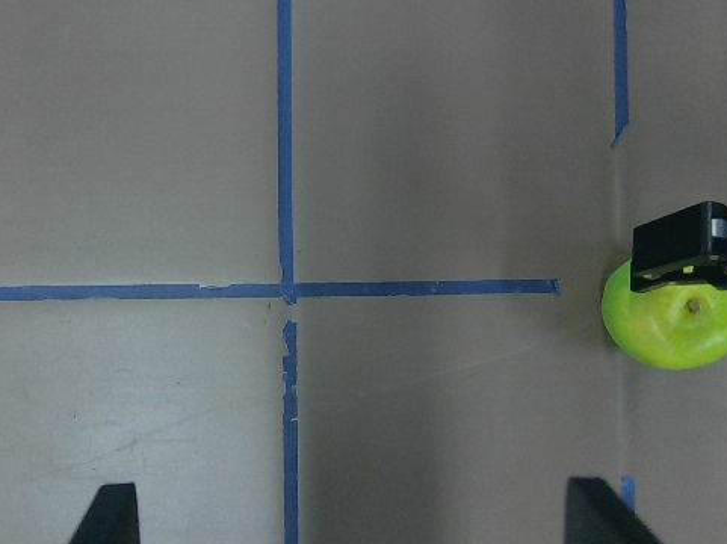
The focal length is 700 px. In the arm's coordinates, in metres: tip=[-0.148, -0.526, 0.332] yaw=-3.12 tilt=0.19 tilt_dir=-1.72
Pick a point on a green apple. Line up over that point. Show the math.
Green apple: pixel (673, 325)
Going straight down, the gripper lands at: (300, 361)
Offset right in the picture ≈ 0.231 m
Offset up in the picture ≈ 0.023 m
Picture right, in the arm's axes = (cos(yaw), sin(yaw)) = (cos(-3.12), sin(-3.12)) = (-1.000, -0.022)
Picture up, in the arm's axes = (-sin(yaw), cos(yaw)) = (0.022, -1.000)
Move = offset right × picture right + offset up × picture up = 0.231 × (-1.000, -0.022) + 0.023 × (0.022, -1.000) = (-0.230, -0.028) m
New position = tip + move = (-0.148, -0.526) + (-0.230, -0.028) = (-0.378, -0.554) m
Distance to move = √((-0.230)² + (-0.028)²) = 0.232 m
Lined up before moving (within 0.02 m)? 0.232 ≥ 0.02, so no
